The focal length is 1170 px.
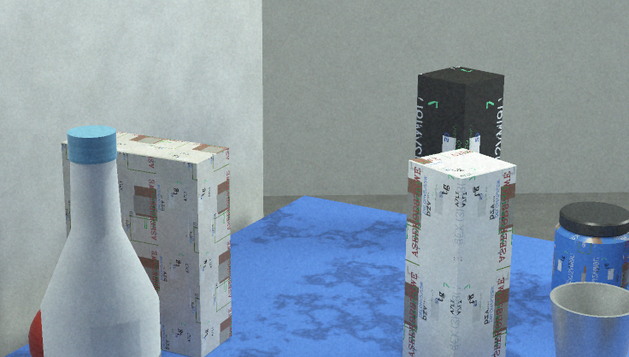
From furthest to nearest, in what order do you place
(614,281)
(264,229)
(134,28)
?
(264,229), (134,28), (614,281)

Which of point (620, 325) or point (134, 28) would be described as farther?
point (134, 28)

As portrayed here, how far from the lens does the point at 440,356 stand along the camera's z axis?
1060 millimetres

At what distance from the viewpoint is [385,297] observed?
1.25m

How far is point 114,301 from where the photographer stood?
2.408ft

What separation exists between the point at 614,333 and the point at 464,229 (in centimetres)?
16.1

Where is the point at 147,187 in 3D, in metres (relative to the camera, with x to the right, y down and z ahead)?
(-0.153, 0.008, 1.077)

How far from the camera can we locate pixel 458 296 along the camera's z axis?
1.03 m

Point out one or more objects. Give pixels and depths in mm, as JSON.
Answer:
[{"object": "jar", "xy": [593, 245], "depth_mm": 1195}, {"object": "cup", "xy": [591, 334], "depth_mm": 1022}, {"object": "bottle", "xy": [99, 277], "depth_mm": 733}, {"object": "box", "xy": [458, 263], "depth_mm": 1019}]

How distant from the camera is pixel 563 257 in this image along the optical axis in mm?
1220

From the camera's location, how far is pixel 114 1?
4.207 ft

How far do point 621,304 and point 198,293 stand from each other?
0.39 metres

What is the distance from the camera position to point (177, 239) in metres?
1.08

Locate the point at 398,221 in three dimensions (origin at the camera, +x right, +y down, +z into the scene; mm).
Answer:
(106, 54, 1479)

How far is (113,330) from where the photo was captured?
0.73 metres

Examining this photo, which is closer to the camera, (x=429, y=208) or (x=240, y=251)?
(x=429, y=208)

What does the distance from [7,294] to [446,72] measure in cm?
55.8

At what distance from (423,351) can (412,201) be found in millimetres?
141
